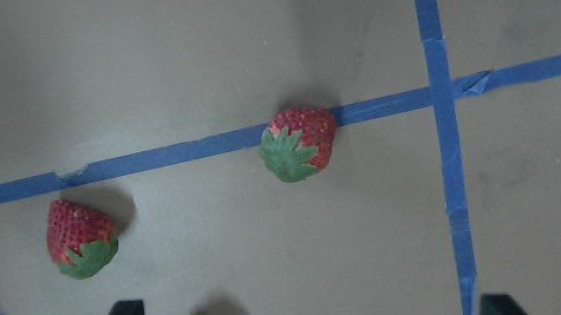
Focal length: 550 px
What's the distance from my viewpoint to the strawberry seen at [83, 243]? Approximately 24.3 centimetres
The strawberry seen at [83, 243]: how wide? Approximately 3.2 centimetres
